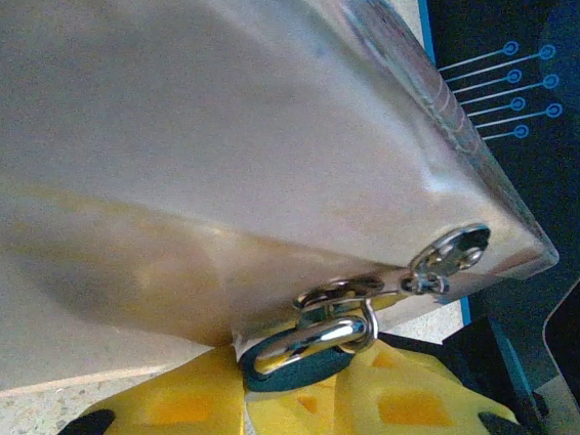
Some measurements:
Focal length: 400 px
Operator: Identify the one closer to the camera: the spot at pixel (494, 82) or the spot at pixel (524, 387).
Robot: spot at pixel (524, 387)
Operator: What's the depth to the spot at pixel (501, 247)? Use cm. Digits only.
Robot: 8.0
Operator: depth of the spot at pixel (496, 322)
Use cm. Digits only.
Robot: 16.2
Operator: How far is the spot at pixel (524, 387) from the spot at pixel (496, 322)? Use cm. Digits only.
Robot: 2.7
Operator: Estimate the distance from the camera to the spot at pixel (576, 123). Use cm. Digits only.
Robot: 50.2
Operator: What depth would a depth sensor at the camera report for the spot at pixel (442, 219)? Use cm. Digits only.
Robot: 6.6
